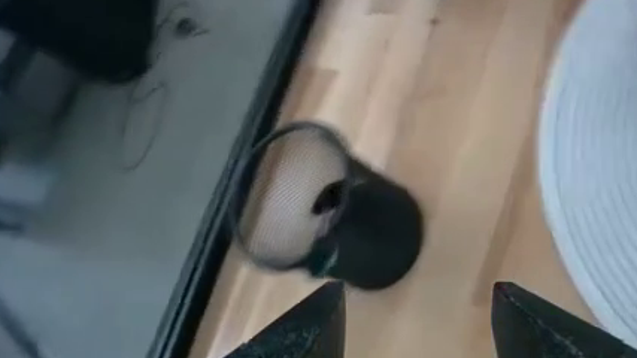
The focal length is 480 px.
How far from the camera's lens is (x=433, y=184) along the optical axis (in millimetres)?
335

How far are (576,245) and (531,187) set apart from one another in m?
0.047

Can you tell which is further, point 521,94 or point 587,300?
point 521,94

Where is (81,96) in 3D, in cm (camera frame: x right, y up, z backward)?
(-123.7, 42.8, -274.0)

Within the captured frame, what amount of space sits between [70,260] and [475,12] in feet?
7.659

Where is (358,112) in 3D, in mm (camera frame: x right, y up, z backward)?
(34, 54, -400)

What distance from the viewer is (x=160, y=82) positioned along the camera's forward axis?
2313 mm

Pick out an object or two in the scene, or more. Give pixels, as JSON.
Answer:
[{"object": "black mesh cup", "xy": [340, 225]}]

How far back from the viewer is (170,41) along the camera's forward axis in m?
2.373

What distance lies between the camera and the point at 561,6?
320mm

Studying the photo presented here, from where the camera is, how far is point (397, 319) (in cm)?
31.8

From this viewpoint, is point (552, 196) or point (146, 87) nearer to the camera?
point (552, 196)

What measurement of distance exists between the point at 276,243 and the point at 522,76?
7.89 inches

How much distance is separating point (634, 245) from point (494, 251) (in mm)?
79

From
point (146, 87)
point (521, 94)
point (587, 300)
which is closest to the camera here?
point (587, 300)

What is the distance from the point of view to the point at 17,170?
2.907 metres

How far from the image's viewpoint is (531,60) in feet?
1.052

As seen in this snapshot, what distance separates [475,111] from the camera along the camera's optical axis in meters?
0.334
